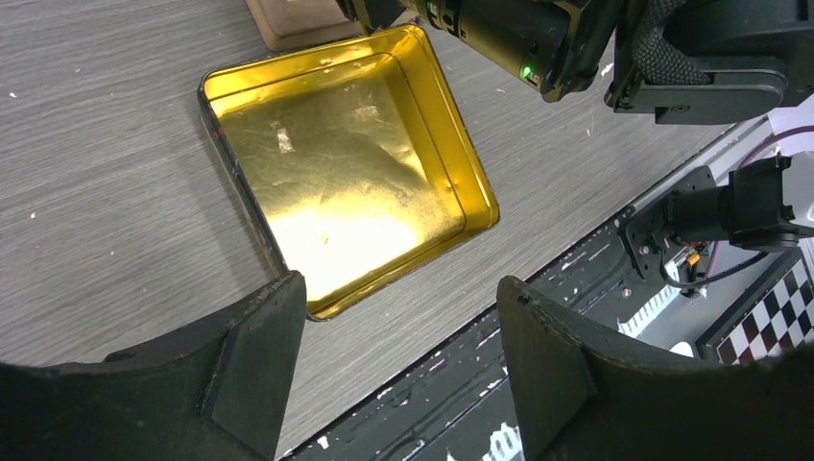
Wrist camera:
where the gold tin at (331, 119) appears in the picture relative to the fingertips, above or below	Above.
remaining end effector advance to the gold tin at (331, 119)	197 mm.
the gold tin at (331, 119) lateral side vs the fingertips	Left.
